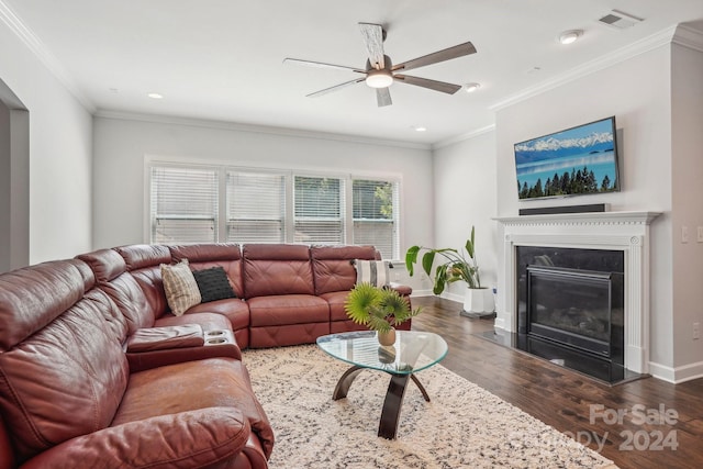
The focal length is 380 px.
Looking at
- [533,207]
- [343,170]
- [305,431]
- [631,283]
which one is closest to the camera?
[305,431]

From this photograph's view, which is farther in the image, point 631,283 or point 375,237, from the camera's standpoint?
point 375,237

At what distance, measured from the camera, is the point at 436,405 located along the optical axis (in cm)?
246

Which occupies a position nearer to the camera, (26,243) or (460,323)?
(26,243)

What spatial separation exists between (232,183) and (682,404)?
17.3 feet

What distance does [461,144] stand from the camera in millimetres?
6062

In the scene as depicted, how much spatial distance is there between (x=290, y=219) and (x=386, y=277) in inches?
81.6

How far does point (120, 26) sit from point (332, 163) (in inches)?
139

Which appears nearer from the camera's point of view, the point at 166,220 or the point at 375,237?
the point at 166,220

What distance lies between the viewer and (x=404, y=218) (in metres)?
6.58

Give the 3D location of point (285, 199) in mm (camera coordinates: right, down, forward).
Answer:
(-1019, -539, 5785)

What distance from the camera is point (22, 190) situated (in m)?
2.99

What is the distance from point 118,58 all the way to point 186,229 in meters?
2.41

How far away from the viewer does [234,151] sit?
5449 millimetres

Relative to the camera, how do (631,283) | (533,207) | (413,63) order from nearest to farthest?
(413,63)
(631,283)
(533,207)

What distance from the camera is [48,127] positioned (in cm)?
337

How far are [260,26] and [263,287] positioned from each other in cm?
250

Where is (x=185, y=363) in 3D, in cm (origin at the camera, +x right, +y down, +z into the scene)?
(-88, 68, 201)

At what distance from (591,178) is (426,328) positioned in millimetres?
2321

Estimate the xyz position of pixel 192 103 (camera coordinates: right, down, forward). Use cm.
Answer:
(-193, -159, 458)

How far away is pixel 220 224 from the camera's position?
17.8ft

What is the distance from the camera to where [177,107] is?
4.70 metres

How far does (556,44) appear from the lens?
3115mm
